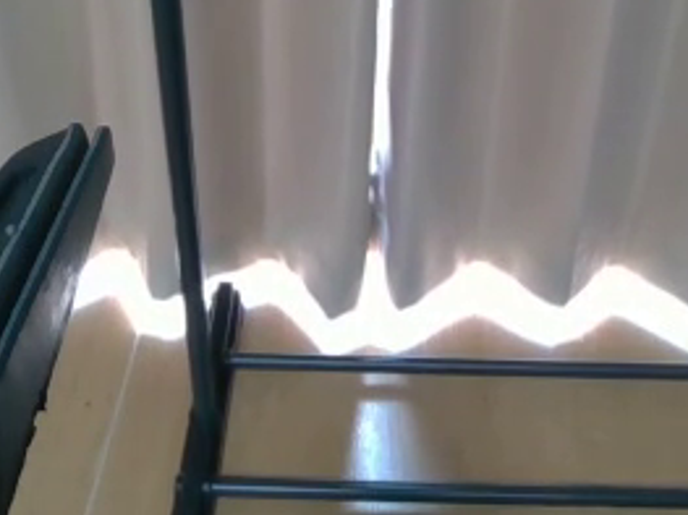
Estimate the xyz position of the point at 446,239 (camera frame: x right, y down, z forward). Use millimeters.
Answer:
(116, -22, 971)

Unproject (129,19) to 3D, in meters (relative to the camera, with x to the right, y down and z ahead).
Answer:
(-0.199, -0.222, 0.780)

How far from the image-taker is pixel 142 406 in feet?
3.08

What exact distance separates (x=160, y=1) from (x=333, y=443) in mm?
510

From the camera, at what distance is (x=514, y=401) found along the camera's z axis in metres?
0.95

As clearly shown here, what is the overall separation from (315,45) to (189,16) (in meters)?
0.12

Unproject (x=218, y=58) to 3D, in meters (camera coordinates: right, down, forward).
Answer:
(-0.125, -0.199, 0.839)

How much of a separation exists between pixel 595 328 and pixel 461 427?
21.6 cm

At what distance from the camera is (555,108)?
2.772 ft

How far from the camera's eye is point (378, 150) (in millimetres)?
892

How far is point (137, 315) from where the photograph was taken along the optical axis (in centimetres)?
102.3

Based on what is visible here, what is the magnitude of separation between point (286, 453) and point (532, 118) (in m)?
0.43

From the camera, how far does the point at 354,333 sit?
101.2 cm

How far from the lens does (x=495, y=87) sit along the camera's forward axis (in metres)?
0.84

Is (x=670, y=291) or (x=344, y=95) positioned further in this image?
(x=670, y=291)

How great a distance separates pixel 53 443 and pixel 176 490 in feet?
0.54

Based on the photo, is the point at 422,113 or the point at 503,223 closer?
the point at 422,113

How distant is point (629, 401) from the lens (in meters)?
0.95

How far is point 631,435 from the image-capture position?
92.2cm

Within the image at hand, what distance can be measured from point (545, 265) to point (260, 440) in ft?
1.23

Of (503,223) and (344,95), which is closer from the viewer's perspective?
(344,95)
